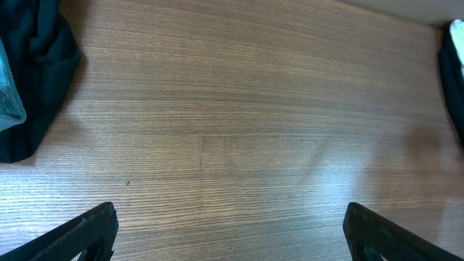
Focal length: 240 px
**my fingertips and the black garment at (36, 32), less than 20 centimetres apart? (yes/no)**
No

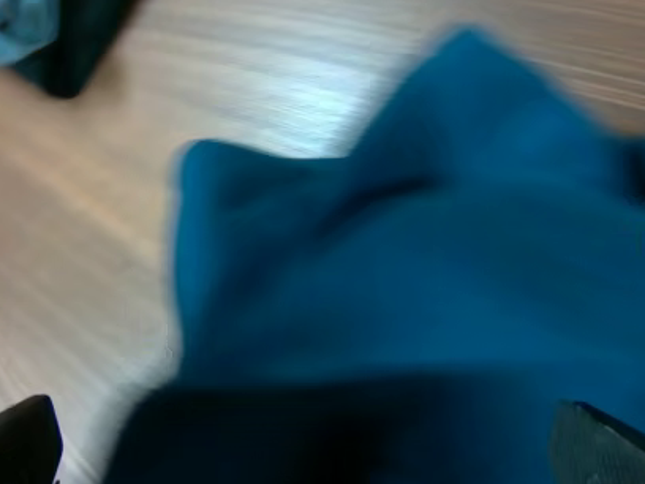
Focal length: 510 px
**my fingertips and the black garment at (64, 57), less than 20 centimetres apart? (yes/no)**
No

